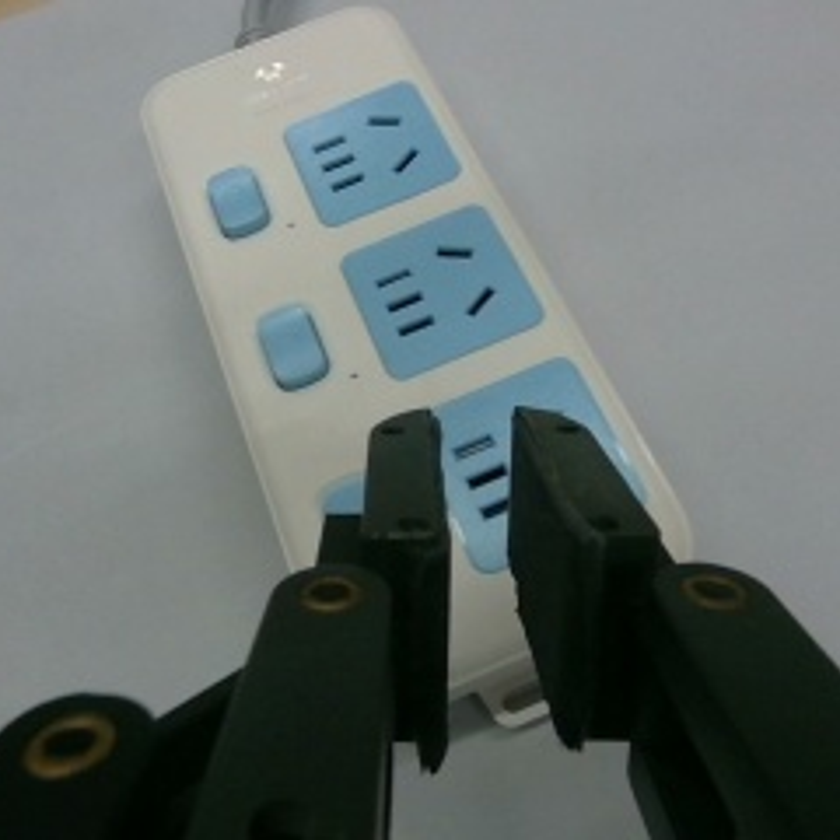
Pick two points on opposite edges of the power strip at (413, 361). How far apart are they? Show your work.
Actual size ≈ 7.0 cm
Endpoints: (254, 454), (547, 284)
Apparent size = √((547 − 254)² + (454 − 284)²) = 339 px
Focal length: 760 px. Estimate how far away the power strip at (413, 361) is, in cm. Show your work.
Distance = focal length × actual size / apparent size = 760 × 7.0 / 339 = 15.7 cm
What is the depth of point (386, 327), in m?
0.158
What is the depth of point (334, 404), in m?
0.152
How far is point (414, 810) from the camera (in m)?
0.148
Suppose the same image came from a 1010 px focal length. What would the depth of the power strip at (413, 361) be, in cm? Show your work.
Distance = focal length × actual size / apparent size = 1010 × 7.0 / 339 = 20.9 cm
